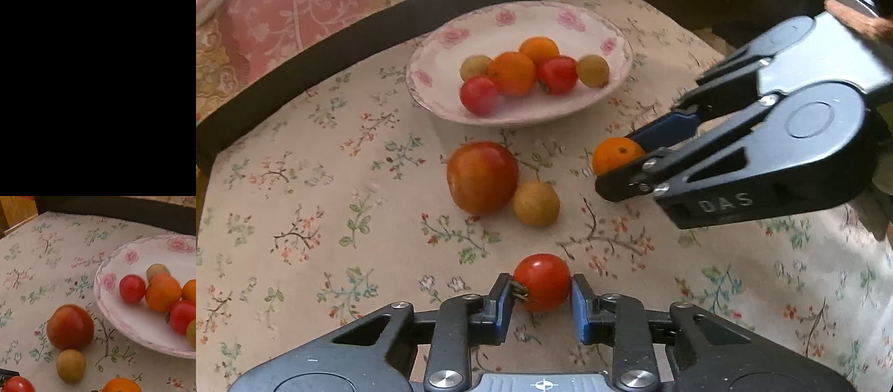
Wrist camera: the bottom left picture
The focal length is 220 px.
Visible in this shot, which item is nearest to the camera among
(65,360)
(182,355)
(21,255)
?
(182,355)

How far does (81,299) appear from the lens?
25.9 cm

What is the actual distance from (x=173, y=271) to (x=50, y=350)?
0.546 feet

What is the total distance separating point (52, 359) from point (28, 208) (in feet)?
2.711

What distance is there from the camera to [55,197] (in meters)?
0.462

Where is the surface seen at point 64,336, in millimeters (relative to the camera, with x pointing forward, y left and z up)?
(187, 28, -35)

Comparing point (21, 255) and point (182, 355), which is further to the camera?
point (21, 255)

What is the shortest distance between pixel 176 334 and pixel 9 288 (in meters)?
0.225

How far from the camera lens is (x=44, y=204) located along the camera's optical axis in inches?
19.41

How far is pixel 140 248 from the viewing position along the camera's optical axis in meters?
0.274

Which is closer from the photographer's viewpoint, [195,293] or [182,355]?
[182,355]

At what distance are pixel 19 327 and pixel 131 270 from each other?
14.4 centimetres

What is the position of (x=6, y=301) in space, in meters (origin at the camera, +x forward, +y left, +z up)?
(0.280, 0.121, -0.005)

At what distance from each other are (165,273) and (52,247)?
21.4 centimetres

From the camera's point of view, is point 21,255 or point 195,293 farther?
point 21,255

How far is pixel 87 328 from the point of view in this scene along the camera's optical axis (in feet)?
0.625

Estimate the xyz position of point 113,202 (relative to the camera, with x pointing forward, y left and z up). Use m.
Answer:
(0.385, -0.023, 0.168)

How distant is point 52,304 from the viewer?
0.261m

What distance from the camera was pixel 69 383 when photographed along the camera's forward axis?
0.182m

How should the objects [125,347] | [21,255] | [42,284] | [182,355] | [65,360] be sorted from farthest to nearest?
[21,255] → [42,284] → [125,347] → [65,360] → [182,355]

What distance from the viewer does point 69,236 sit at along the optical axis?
38.2cm

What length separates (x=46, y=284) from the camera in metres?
0.288

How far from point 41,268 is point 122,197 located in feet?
0.606
